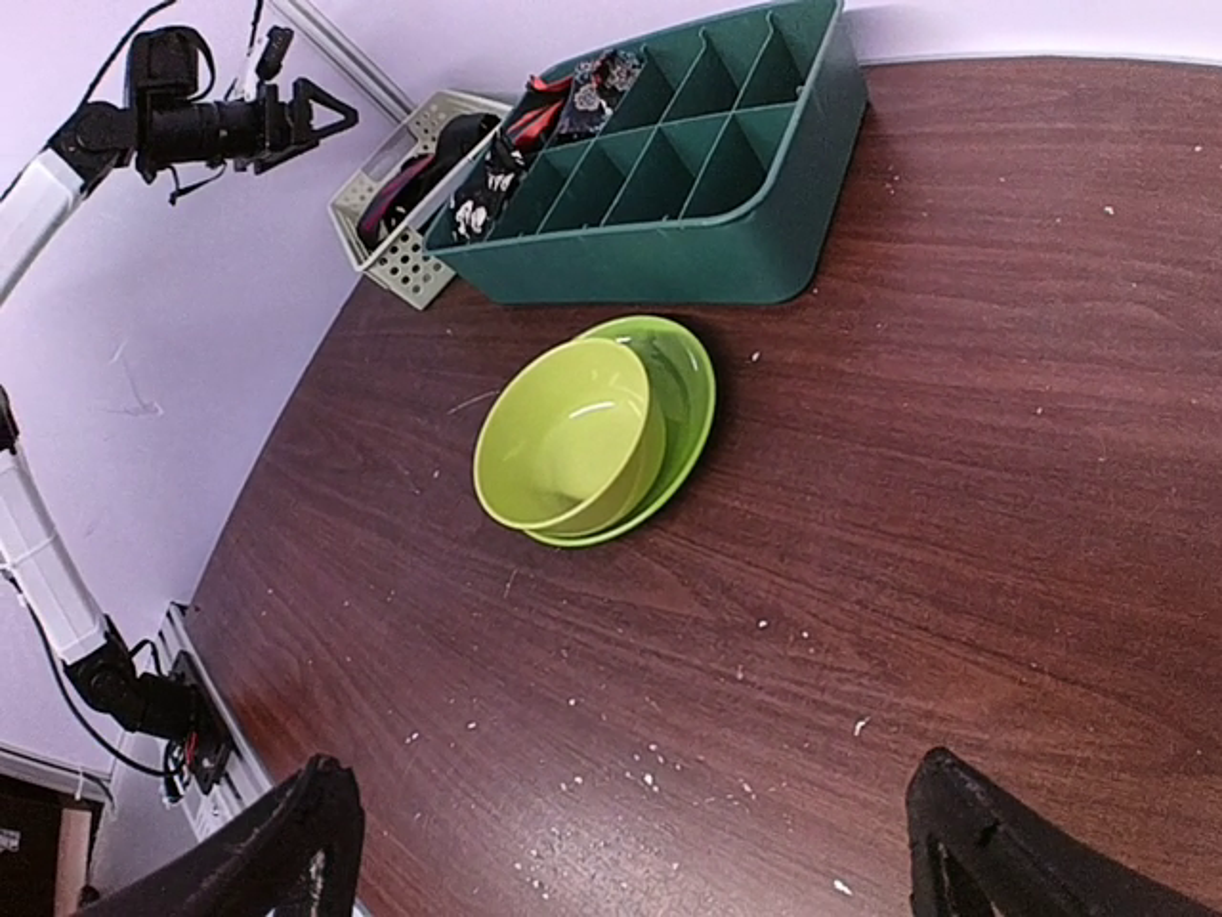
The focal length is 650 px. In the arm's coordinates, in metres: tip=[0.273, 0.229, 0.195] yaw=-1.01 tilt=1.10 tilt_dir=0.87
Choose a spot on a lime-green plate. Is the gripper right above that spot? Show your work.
Lime-green plate: at (676, 362)
Going straight down, the gripper lands at: (870, 808)
Error right in the image ~ -0.062 m
Error up in the image ~ 0.248 m
Image right, in the arm's axes = (cos(yaw), sin(yaw)) = (cos(-1.01), sin(-1.01)) = (0.532, -0.847)
Image up, in the arm's axes = (-sin(yaw), cos(yaw)) = (0.847, 0.532)
Move = error right * image right + error up * image up = -0.062 * (0.532, -0.847) + 0.248 * (0.847, 0.532) = (0.177, 0.184) m
Target = tip + move = (0.273, 0.229) + (0.177, 0.184) = (0.450, 0.413) m
Distance to move = sqrt(0.177**2 + 0.184**2) = 0.255 m
Lined up (within 0.02 m)? 0.255 >= 0.02, so no
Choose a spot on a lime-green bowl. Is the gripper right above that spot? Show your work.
Lime-green bowl: at (569, 447)
Going straight down, the gripper lands at: (870, 808)
Error right in the image ~ -0.134 m
Error up in the image ~ 0.213 m
Image right, in the arm's axes = (cos(yaw), sin(yaw)) = (cos(-1.01), sin(-1.01)) = (0.532, -0.847)
Image up, in the arm's axes = (-sin(yaw), cos(yaw)) = (0.847, 0.532)
Move = error right * image right + error up * image up = -0.134 * (0.532, -0.847) + 0.213 * (0.847, 0.532) = (0.109, 0.227) m
Target = tip + move = (0.273, 0.229) + (0.109, 0.227) = (0.382, 0.456) m
Distance to move = sqrt(0.109**2 + 0.227**2) = 0.252 m
Lined up (within 0.02 m)? 0.252 >= 0.02, so no
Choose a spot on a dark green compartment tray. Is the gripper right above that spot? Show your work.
Dark green compartment tray: at (701, 195)
Going straight down, the gripper lands at: (870, 808)
Error right in the image ~ -0.011 m
Error up in the image ~ 0.317 m
Image right, in the arm's axes = (cos(yaw), sin(yaw)) = (cos(-1.01), sin(-1.01)) = (0.532, -0.847)
Image up, in the arm's axes = (-sin(yaw), cos(yaw)) = (0.847, 0.532)
Move = error right * image right + error up * image up = -0.011 * (0.532, -0.847) + 0.317 * (0.847, 0.532) = (0.263, 0.178) m
Target = tip + move = (0.273, 0.229) + (0.263, 0.178) = (0.536, 0.407) m
Distance to move = sqrt(0.263**2 + 0.178**2) = 0.318 m
Lined up (within 0.02 m)? 0.318 >= 0.02, so no
